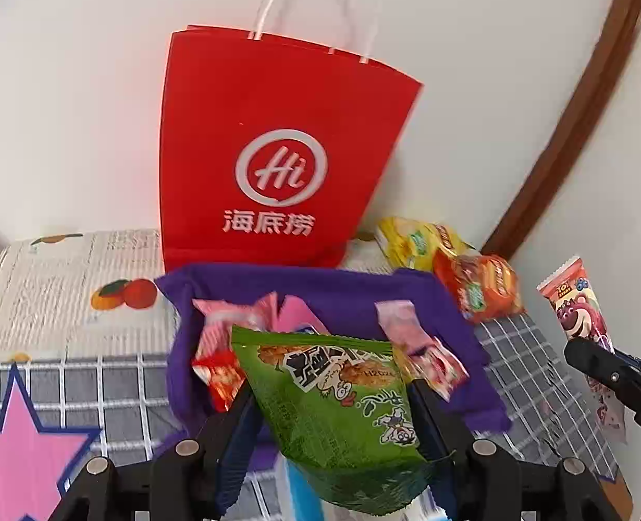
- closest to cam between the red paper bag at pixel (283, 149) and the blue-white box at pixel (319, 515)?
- The blue-white box
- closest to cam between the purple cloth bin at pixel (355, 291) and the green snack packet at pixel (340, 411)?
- The green snack packet
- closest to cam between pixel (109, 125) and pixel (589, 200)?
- Pixel (109, 125)
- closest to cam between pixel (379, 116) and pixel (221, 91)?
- Pixel (221, 91)
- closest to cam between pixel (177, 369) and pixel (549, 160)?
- Pixel (177, 369)
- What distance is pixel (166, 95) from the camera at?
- 0.209 meters
